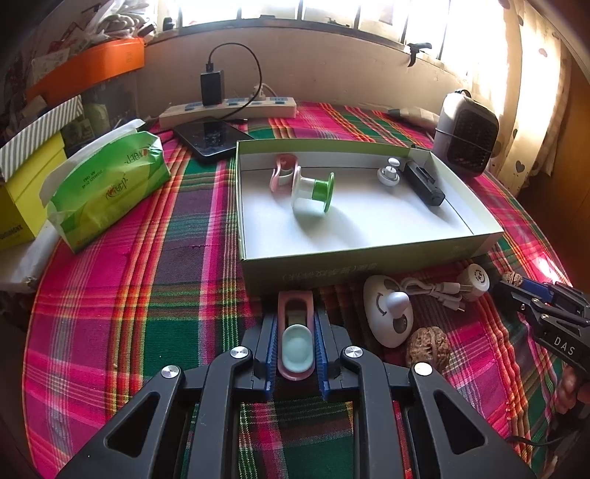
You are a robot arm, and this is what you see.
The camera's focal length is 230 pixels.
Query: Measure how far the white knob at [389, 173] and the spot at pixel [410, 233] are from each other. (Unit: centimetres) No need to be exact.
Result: approximately 7 cm
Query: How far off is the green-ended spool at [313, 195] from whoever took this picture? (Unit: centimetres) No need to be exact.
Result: approximately 18 cm
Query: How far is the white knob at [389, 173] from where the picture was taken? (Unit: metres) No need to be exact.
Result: approximately 0.21 m
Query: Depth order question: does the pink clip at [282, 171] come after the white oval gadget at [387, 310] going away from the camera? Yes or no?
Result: yes
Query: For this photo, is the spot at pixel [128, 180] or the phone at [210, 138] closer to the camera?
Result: the spot at pixel [128, 180]
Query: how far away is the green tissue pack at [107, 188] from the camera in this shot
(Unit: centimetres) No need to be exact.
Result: approximately 15 cm
